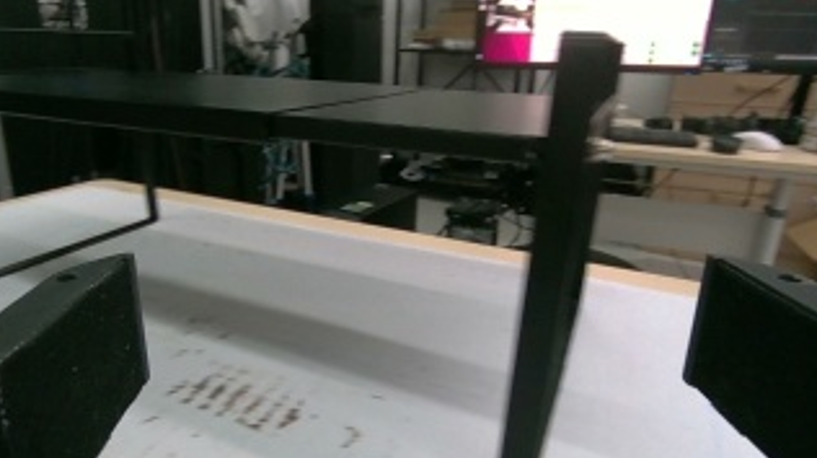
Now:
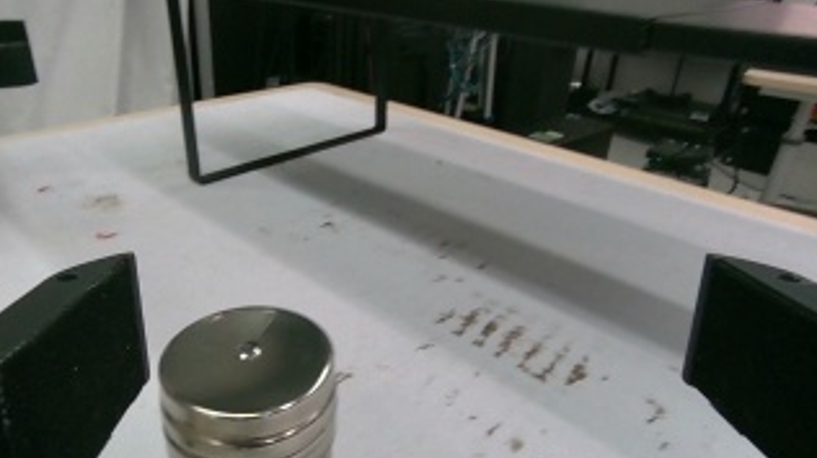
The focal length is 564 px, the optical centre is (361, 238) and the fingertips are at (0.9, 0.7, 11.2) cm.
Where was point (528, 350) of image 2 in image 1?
[249, 405]
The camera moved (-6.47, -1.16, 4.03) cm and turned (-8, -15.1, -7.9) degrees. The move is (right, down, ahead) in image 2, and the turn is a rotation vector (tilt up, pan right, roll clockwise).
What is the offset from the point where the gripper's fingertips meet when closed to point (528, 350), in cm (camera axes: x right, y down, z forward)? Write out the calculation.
In image 1: (249, 405)
Lens distortion: small
With the camera's turn undone = (249, 405) rotated by (8, 15.1, 7.9) degrees = (384, 314)
Disparity in x = 384 − 528 = -144 px
Pixels from centre = 384 − 361 = 23 px
Depth = (focal length × move right − pixels from centre × move ahead) / disparity = (564 × (-6.47) − 23 × 4.03) / (-144) = (-3649.08 − 92.69) / (-144) = -3741.77 / (-144) = 26.0 cm
Right of the camera = (x − centre x) × depth / focal length = (528 − 361) × 26.0 / 564 = 7.7 cm
Down from the camera = (y − centre y) × depth / focal length = (350 − 238) × 26.0 / 564 = 5.2 cm
Offset = (right, down, depth) − fingertips = (7.7, 5.2, 26.0) − (0.9, 0.7, 11.2) = (6.8, 4.5, 14.8) cm
Between the fingers? no
